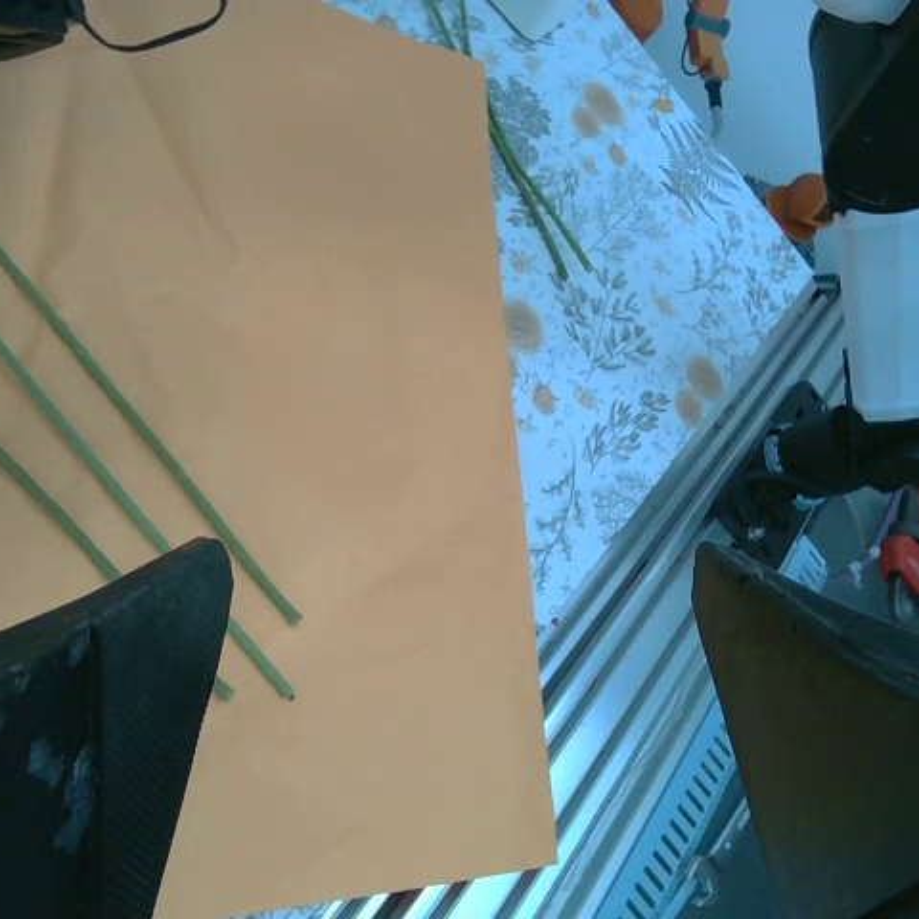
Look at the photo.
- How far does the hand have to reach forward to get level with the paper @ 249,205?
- around 31.2 cm
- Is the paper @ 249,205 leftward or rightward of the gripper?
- left
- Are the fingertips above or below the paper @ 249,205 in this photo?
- below
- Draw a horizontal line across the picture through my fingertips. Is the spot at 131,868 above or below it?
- below
